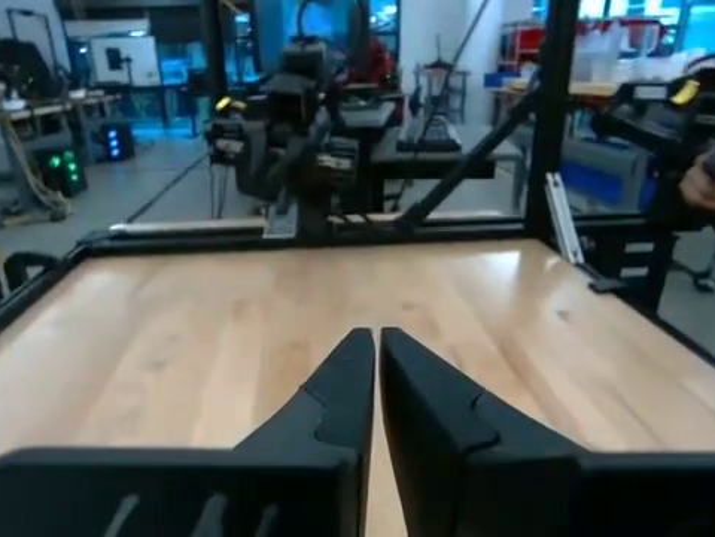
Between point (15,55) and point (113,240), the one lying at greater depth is point (15,55).
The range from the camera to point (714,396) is 421 mm.
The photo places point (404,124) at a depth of 1431 mm.
